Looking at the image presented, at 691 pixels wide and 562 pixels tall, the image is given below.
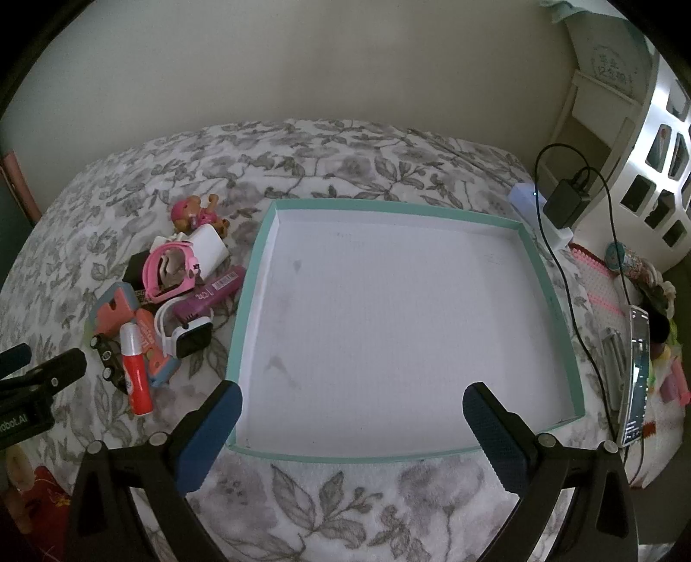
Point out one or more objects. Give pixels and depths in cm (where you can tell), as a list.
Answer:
- teal-rimmed white tray [540, 268]: 23.7 cm
- phone [635, 376]
- red bottle [136, 372]: 15.4 cm

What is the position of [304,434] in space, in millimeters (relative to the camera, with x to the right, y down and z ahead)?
(-33, 94, 174)

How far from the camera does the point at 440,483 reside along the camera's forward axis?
6.20 inches

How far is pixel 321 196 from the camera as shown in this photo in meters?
0.30

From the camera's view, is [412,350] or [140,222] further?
[140,222]

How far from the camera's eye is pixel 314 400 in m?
0.19

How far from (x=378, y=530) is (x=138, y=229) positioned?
44.0 centimetres

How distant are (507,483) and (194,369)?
0.23m

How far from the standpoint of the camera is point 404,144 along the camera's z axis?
392 mm

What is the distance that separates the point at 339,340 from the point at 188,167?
39.9 cm

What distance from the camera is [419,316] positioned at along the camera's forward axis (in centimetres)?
22.6

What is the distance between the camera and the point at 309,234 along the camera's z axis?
26.8 centimetres

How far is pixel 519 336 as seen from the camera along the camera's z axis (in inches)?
8.63

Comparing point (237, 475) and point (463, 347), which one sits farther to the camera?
point (463, 347)

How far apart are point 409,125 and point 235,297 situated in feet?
1.64

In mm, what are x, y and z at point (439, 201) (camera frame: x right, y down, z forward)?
(117, -134, 315)

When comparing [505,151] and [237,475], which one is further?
[505,151]

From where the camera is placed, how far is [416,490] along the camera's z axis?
0.16 meters
